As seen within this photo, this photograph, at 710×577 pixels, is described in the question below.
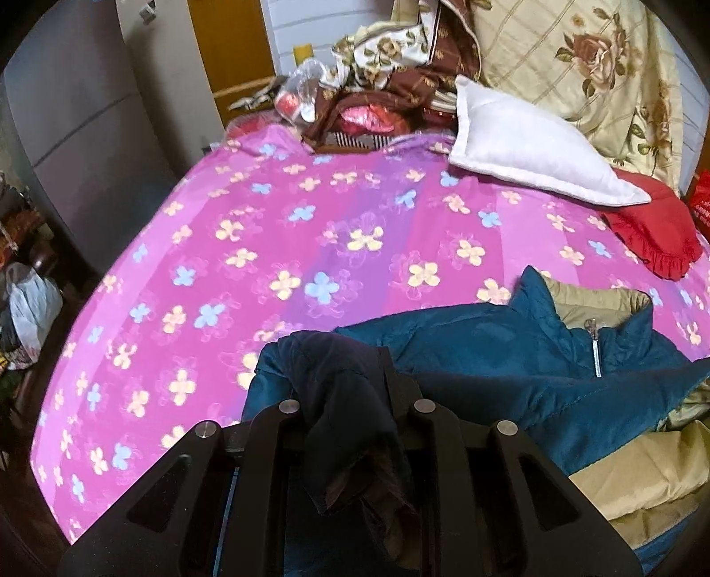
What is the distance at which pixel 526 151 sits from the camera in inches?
14.21

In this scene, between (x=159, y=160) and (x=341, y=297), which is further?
(x=159, y=160)

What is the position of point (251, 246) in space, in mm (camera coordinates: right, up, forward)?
(-138, 61, 360)

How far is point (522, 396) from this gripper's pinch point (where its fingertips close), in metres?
0.113

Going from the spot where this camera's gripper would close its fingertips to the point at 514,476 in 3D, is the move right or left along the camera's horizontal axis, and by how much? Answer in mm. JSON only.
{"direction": "right", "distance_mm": 41}

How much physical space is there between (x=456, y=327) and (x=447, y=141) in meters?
0.477

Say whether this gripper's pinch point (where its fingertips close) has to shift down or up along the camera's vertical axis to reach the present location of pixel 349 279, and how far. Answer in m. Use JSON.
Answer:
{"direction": "up", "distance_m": 0.047}

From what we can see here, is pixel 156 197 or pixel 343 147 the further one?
pixel 156 197

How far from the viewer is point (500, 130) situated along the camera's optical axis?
1.275 feet

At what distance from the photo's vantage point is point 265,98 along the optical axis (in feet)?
1.993

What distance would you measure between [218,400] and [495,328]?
0.263 metres

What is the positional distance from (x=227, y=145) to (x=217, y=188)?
184mm

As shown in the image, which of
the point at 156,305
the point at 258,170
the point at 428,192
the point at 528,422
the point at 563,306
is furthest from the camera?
the point at 258,170

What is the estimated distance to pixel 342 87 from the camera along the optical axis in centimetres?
53.3

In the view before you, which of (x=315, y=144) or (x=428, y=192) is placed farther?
(x=315, y=144)

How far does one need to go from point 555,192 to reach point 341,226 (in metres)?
0.394

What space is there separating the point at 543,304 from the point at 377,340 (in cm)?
17.0

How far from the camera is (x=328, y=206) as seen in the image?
396mm

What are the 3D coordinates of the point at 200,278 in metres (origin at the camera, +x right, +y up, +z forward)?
(-0.206, 0.016, 0.334)

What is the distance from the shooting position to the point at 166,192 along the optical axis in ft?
3.524

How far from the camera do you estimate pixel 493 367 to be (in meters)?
0.185

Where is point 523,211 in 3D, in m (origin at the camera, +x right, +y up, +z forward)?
(0.268, 0.123, 0.351)

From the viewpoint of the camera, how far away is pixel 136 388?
0.789 feet

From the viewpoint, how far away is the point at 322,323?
272 millimetres

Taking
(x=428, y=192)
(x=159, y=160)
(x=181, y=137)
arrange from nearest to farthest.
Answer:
(x=428, y=192)
(x=159, y=160)
(x=181, y=137)

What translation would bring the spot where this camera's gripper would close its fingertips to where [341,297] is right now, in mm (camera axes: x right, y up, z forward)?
(-10, 27, 159)

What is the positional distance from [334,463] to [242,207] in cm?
43.4
